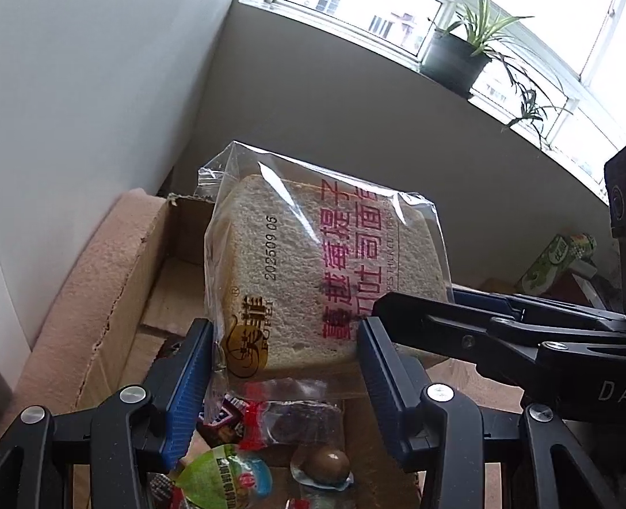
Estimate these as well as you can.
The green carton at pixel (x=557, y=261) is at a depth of 954 mm.
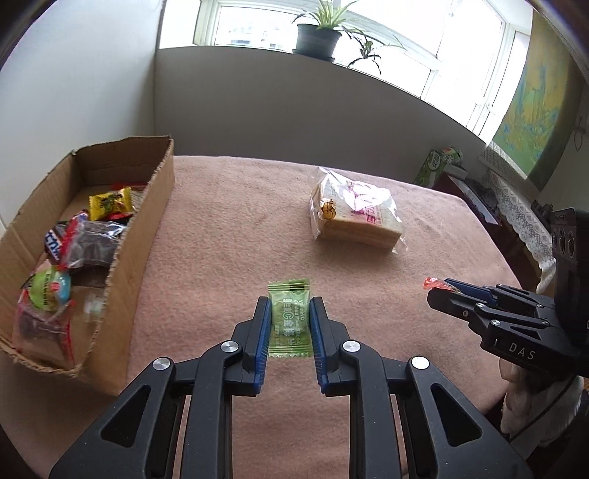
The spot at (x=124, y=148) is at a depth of 211 mm.
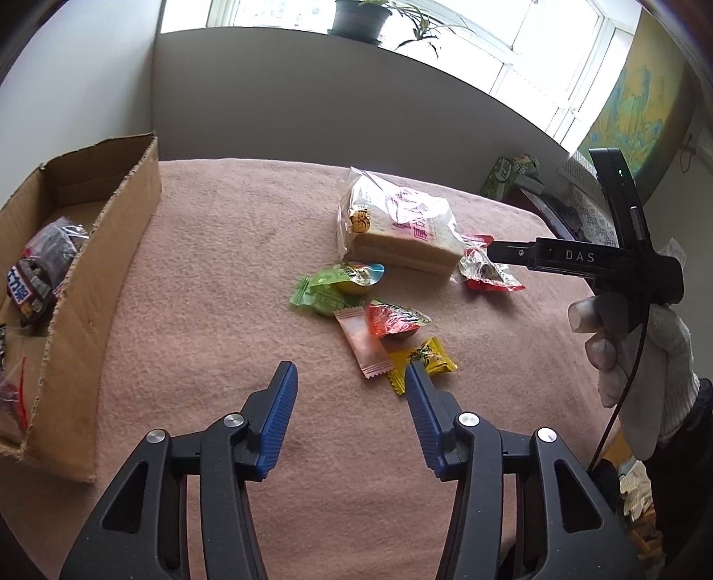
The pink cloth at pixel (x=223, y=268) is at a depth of 181 mm.
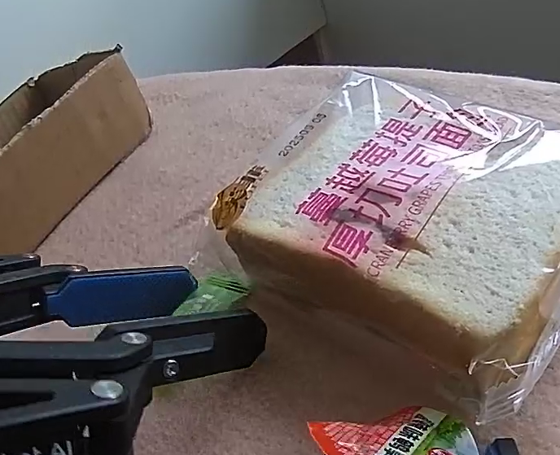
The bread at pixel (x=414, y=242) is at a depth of 129 mm.
